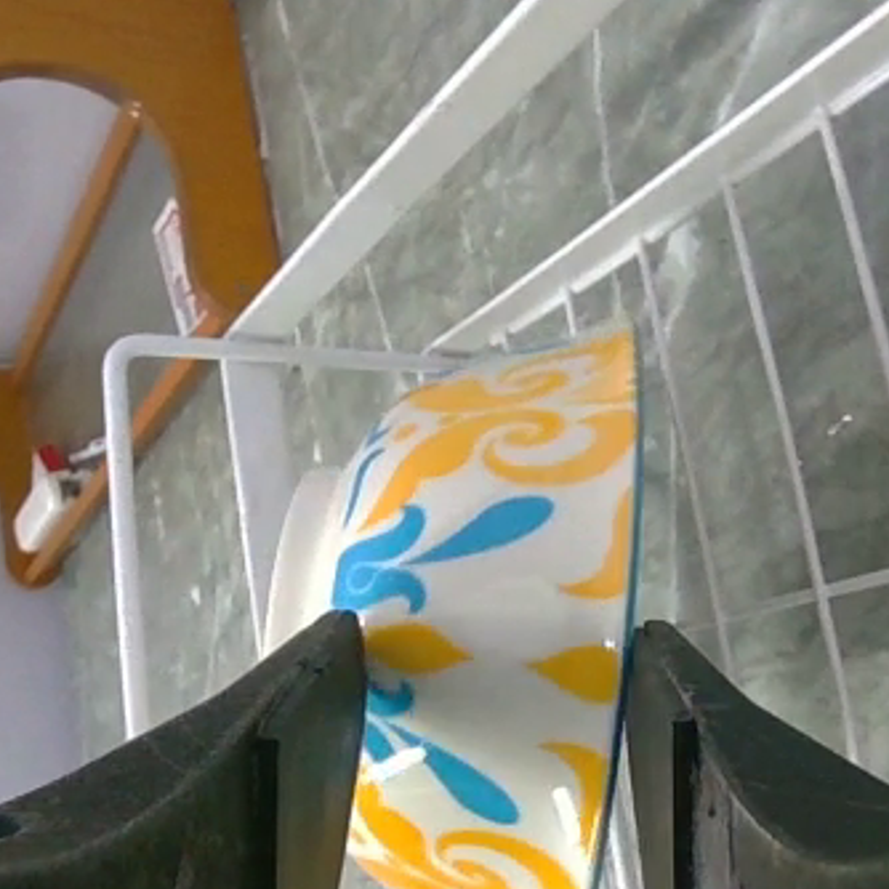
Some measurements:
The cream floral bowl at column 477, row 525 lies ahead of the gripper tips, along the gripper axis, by 0.5 inches.
